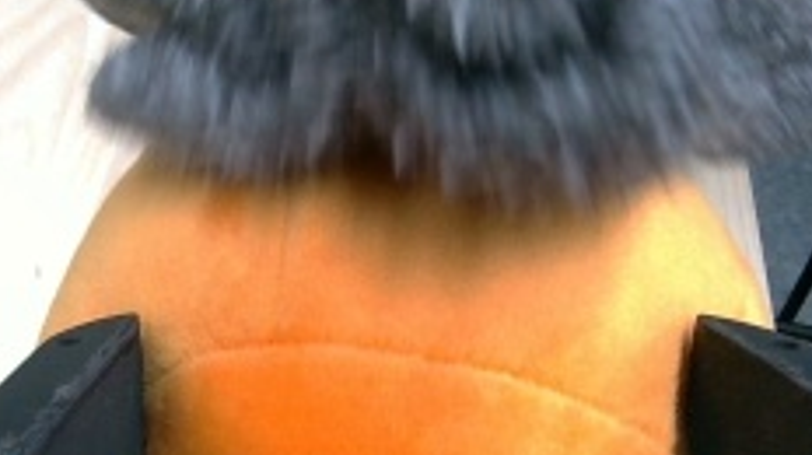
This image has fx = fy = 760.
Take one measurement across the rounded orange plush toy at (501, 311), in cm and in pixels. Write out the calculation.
Actual size ≈ 9.7 cm
Edge pixels: (54, 311), (764, 311)
Apparent size = 764 - 54 = 710 px
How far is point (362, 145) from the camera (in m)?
0.08
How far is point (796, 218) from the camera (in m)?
1.11
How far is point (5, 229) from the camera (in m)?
0.22
